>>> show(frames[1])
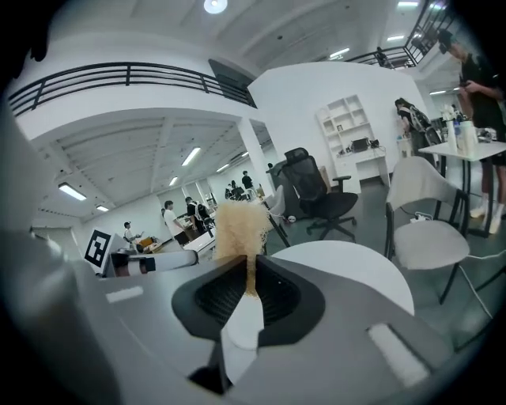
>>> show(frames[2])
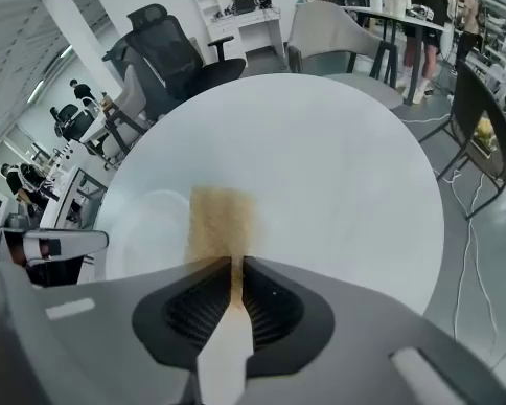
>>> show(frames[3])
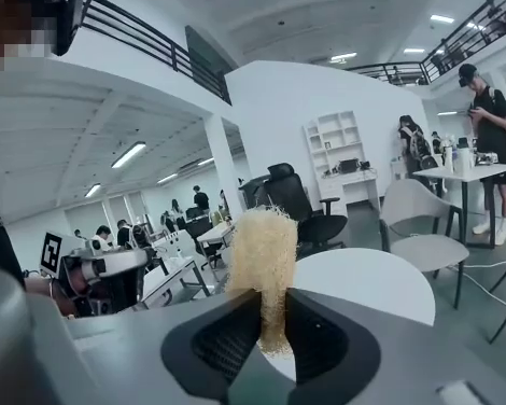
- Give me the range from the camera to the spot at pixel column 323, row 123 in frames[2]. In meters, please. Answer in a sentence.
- Seen from the camera, the spot at pixel column 323, row 123 in frames[2] lies at a depth of 0.20 m.
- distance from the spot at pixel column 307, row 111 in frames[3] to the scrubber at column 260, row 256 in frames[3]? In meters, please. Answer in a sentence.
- A straight line from the spot at pixel column 307, row 111 in frames[3] to the scrubber at column 260, row 256 in frames[3] would be 3.06 m long.
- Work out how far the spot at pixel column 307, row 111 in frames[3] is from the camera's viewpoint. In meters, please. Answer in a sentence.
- The image puts the spot at pixel column 307, row 111 in frames[3] at a depth of 2.53 m.
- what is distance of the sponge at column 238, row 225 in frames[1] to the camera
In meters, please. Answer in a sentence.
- The scene depth at the sponge at column 238, row 225 in frames[1] is 0.11 m.
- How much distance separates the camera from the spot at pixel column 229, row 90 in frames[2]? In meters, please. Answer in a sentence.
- The distance from the camera to the spot at pixel column 229, row 90 in frames[2] comes out to 0.27 m.
